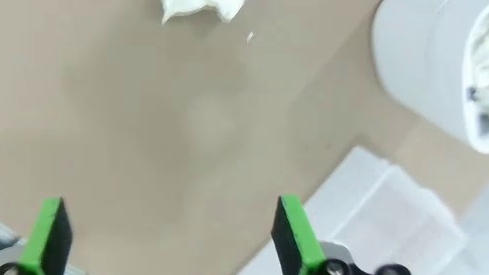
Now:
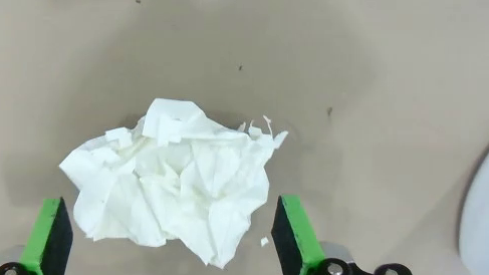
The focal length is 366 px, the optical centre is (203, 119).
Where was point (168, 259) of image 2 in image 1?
[195, 44]
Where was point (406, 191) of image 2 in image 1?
[328, 18]
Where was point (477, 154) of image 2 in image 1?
[372, 5]
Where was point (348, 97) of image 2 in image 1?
out of view
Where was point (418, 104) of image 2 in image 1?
out of view
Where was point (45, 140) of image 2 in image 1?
out of view
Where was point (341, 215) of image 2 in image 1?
[291, 25]
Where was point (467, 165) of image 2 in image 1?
[366, 11]
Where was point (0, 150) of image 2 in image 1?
out of view
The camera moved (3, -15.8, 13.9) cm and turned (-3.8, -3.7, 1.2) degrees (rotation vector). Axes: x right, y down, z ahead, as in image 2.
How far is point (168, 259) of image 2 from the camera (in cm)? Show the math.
Match in image 1: (195, 44)
Lens distortion: too large to triangulate
Depth by eye ≈ 17.4 cm
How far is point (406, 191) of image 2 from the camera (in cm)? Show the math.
Match in image 1: (328, 18)
Lens distortion: too large to triangulate
Depth by eye ≈ 17.0 cm
